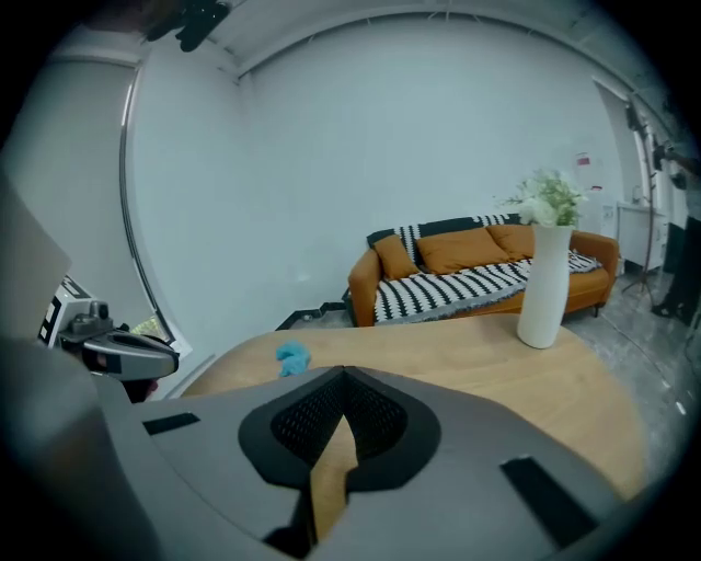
Range to the point at (275,315)? In centimeters, please. Leave out the unit.

133.6

Range to the point at (239,183)? In centimeters, please. Leave out the unit.

101.8

Range to the point at (490,277)? In centimeters, please. Leave out the unit.

64.9

Range to the point at (341,247)? In centimeters, please. Leave out the unit.

132.6

Range to the point at (385,274)? In centimeters, please. Leave out the unit.

101.7

Range to the point at (493,222)? In centimeters, please. Leave out the unit.

90.5

Estimate the camera's range to the point at (376,180). In centimeters, please. Leave out the unit.

107.2

